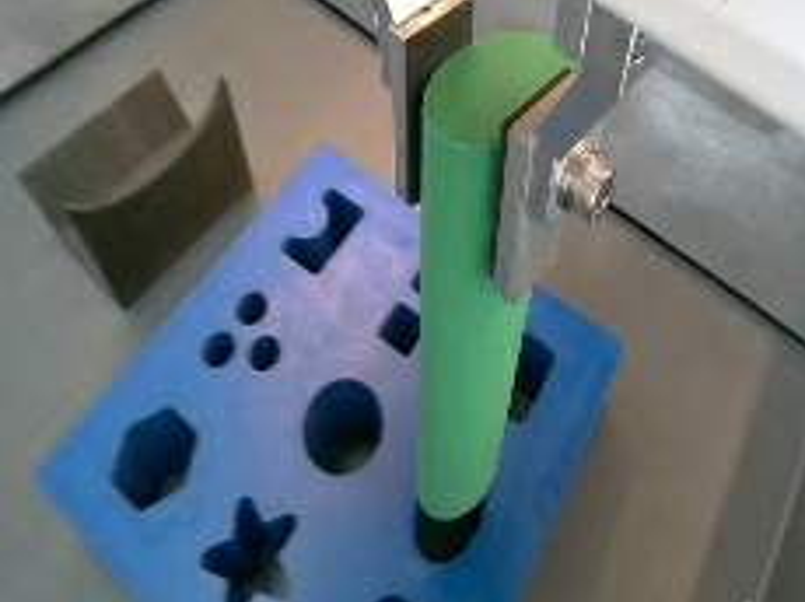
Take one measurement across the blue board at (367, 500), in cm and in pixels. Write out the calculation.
True span ~ 22.7 cm
Edge pixels: (143, 350), (516, 599)
Apparent span = sqrt((516 - 143)**2 + (599 - 350)**2) = 448 px
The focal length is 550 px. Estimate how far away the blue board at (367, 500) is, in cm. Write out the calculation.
Distance from the camera = focal length * true span / apparent span = 550 * 22.7 / 448 = 27.9 cm
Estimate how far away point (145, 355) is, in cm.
30.9
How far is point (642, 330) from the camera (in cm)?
38.1
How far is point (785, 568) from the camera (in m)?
0.30
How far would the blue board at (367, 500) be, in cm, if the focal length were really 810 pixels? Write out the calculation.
Distance from the camera = focal length * true span / apparent span = 810 * 22.7 / 448 = 41.0 cm
